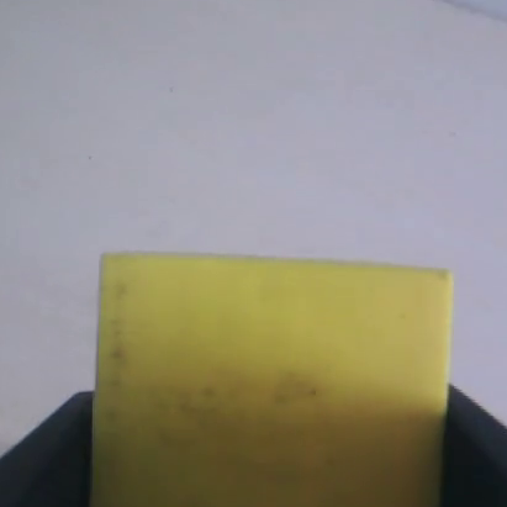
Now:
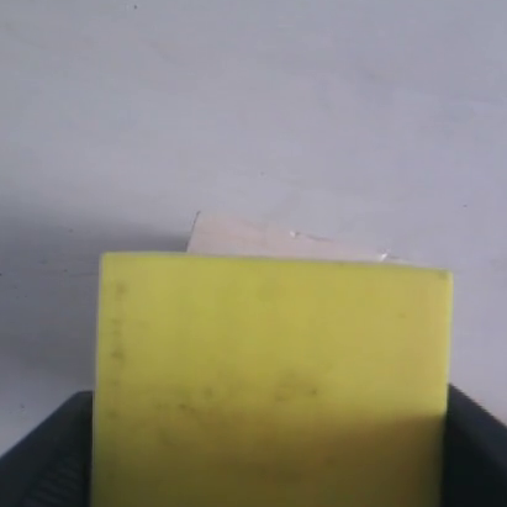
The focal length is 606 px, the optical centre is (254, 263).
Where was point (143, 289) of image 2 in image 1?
moved
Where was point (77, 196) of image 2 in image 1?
out of view
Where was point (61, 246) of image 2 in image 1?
out of view
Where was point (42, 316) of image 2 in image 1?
out of view
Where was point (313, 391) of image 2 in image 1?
moved
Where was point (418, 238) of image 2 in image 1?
hidden
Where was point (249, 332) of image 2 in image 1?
moved
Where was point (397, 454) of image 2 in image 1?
moved
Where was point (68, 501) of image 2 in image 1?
on the gripper
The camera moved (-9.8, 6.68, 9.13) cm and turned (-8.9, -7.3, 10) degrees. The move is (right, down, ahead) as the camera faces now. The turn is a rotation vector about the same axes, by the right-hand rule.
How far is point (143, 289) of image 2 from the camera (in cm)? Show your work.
In image 1: it moved, so can't triangulate
Depth: about 9.6 cm
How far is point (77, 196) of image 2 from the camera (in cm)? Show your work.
In image 1: out of view, so can't triangulate
Depth: about 27.9 cm
